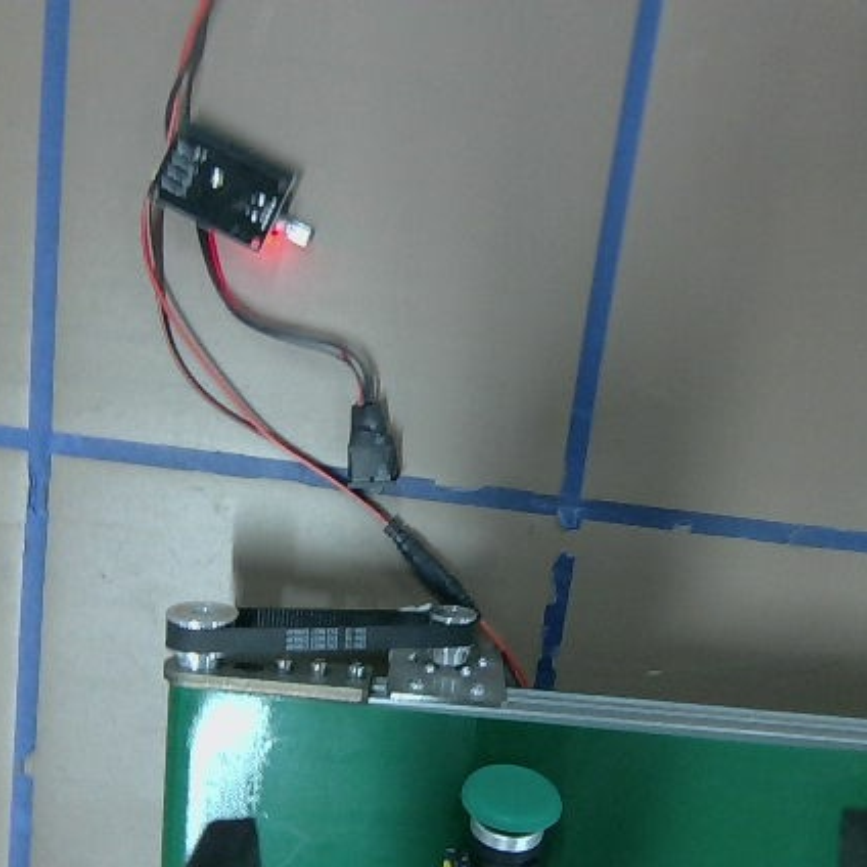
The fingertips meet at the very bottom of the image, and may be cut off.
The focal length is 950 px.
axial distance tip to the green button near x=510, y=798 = 8.2 inches.
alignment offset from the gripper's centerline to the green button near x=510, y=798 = 0.1 inches to the right, 3.4 inches down.
